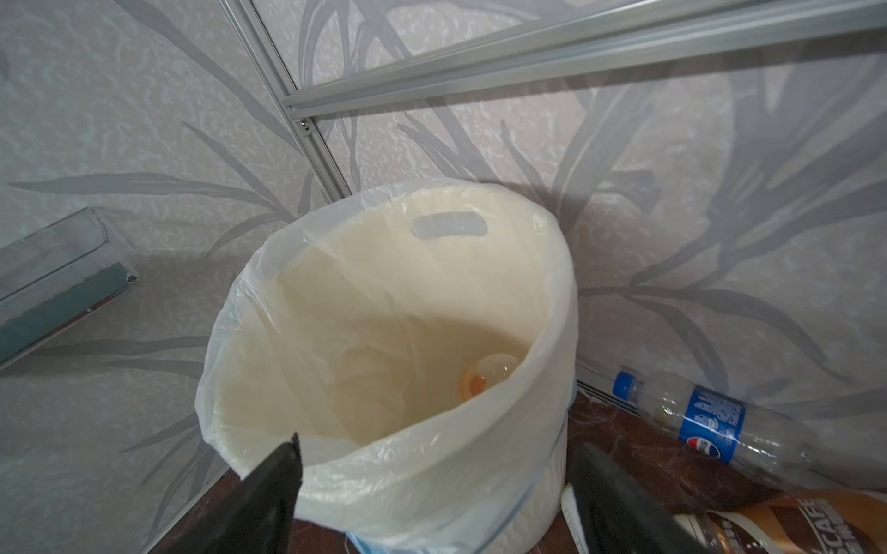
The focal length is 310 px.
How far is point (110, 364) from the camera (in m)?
0.455
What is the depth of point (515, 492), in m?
0.163
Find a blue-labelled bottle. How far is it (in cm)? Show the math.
Pixel: (756, 439)
Endpoints: (699, 450), (726, 396)
Size in pixels = √((726 - 699)² + (450 - 396)²) = 60 px
Real size ≈ 5.9 cm
Distance from the camera = focal length · real size / size in pixels = 310 · 5.9 / 60 = 30.5 cm
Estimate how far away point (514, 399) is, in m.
0.139
